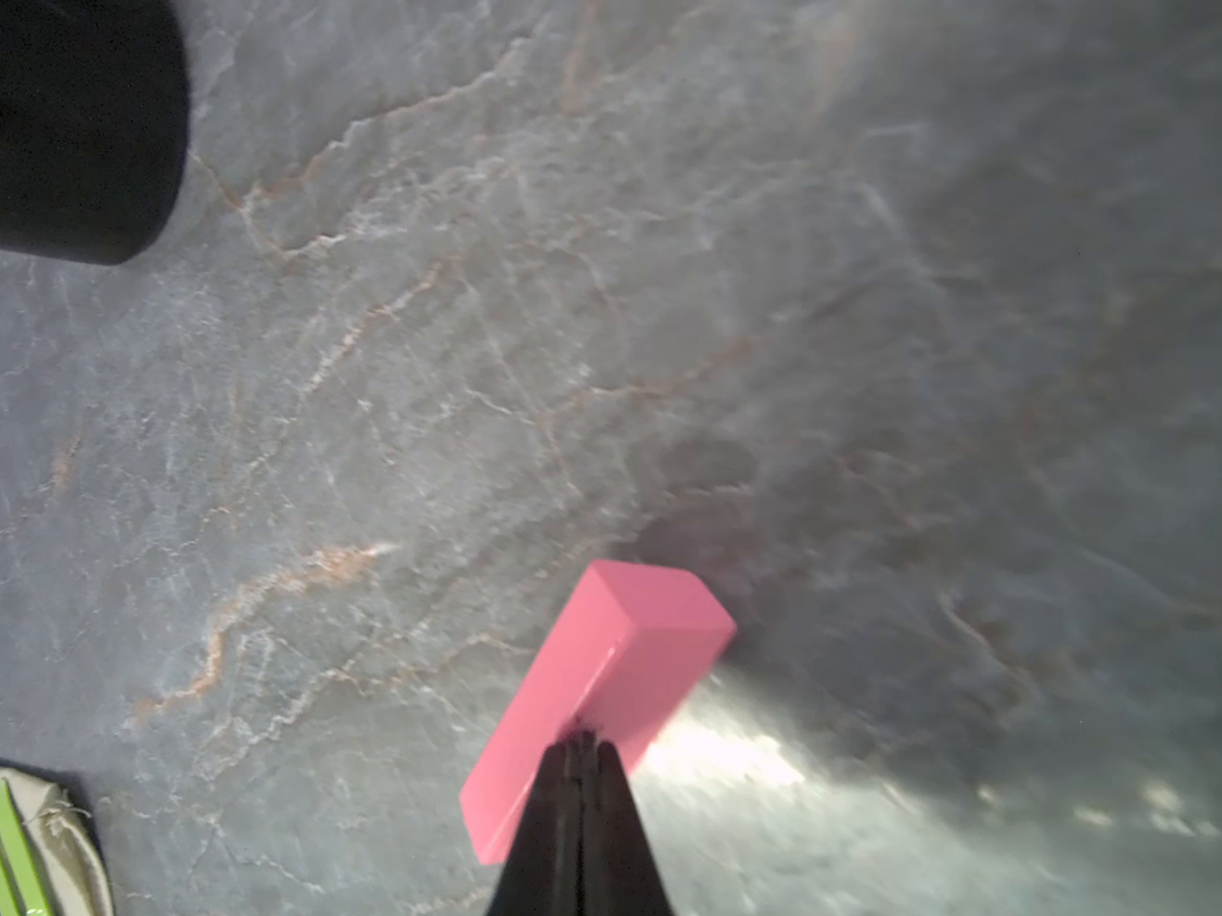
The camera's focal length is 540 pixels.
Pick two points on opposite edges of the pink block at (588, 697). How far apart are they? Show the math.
Physical size ≈ 6.4 cm
Edge pixels: (475, 851), (683, 570)
Size in pixels = √((683 - 475)² + (851 - 570)²) = 350 px
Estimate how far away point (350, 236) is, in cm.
14.1
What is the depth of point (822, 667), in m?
0.103
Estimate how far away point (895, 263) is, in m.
0.090
